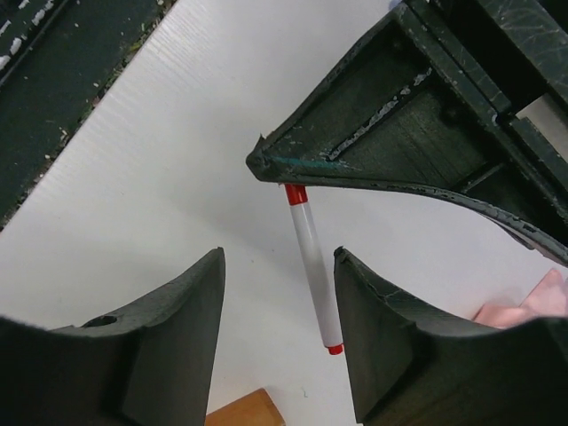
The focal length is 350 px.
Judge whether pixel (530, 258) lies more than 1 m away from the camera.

Nope

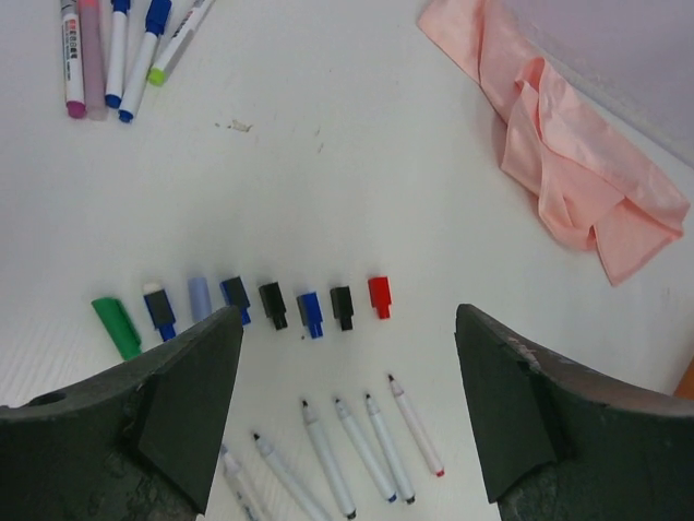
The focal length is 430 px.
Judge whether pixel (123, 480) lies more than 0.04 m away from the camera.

Yep

